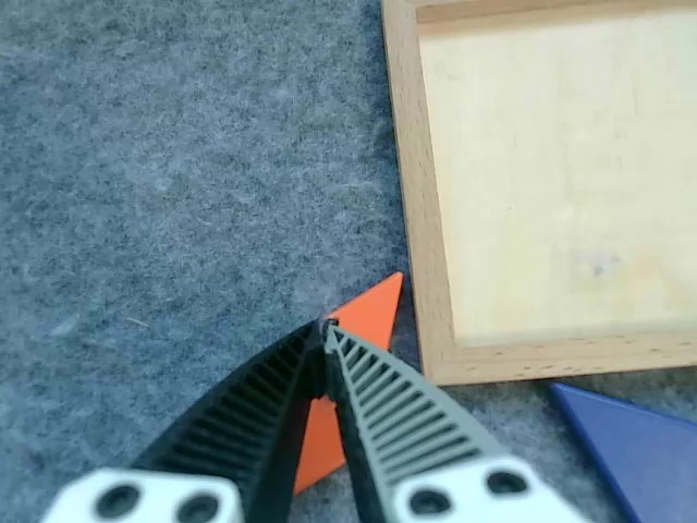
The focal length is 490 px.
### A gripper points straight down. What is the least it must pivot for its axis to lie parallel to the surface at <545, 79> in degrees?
89

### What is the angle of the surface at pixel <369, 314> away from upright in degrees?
85

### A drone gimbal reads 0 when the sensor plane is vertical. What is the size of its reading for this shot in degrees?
79

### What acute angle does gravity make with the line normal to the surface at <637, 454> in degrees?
2

